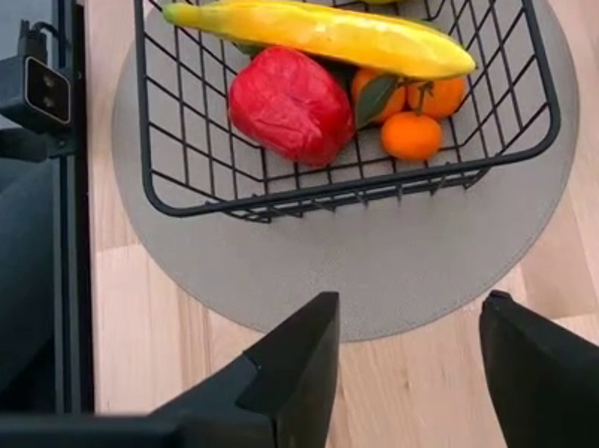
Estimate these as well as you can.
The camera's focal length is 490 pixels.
Estimate the red pepper near (290,109)'s real width, not how big it looks in the image. Round it. Answer: Approx. 0.09 m.
Depth to the red pepper near (290,109), please. Round it. Answer: Approx. 0.32 m.
Edge to edge, how wide is the banana? Round it. Answer: Approx. 0.03 m.
How long is the banana please? Round it. Answer: Approx. 0.18 m.
